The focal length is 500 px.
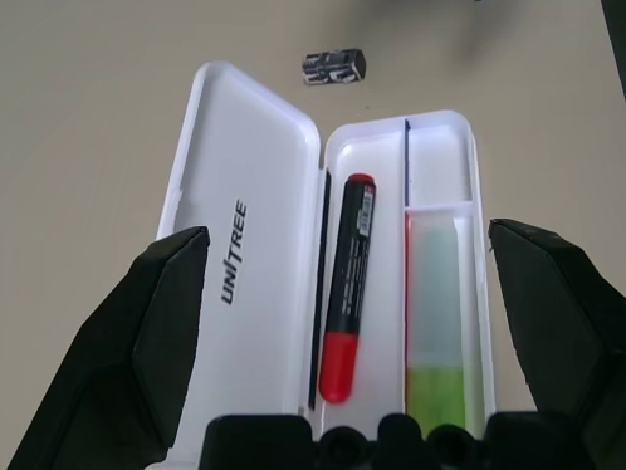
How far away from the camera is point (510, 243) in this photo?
4.35 inches

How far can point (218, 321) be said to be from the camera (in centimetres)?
22.8

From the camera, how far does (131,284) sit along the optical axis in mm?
95

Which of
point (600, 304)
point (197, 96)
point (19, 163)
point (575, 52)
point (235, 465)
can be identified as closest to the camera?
point (235, 465)

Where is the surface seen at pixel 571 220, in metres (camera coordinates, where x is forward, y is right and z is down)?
(0.254, 0.133, -0.007)

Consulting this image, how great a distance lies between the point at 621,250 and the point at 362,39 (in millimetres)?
221

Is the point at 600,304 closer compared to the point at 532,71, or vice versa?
the point at 600,304

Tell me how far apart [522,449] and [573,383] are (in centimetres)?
3.0

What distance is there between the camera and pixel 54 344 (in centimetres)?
32.3

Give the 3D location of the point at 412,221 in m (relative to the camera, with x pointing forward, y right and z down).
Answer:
(0.275, 0.055, -0.007)

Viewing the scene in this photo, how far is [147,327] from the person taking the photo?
0.285 feet

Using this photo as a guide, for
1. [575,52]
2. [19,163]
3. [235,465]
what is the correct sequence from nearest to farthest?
1. [235,465]
2. [575,52]
3. [19,163]

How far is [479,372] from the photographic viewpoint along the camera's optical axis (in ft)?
0.765

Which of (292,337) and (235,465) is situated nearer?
(235,465)

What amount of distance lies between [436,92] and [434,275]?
0.419ft

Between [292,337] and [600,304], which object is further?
[292,337]

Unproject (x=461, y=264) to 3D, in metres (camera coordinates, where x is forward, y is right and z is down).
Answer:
(0.258, 0.077, 0.015)

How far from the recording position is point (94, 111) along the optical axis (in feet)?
1.373

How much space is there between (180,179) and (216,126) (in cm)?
4.4

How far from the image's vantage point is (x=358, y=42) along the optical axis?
0.356 metres

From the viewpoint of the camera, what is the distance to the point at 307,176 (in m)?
0.296

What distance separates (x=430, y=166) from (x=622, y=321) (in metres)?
0.217

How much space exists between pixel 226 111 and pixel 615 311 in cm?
21.9
